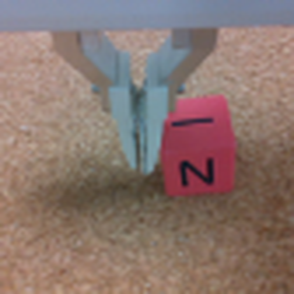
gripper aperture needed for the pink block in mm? 31
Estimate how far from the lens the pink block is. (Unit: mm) 165
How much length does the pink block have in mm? 46
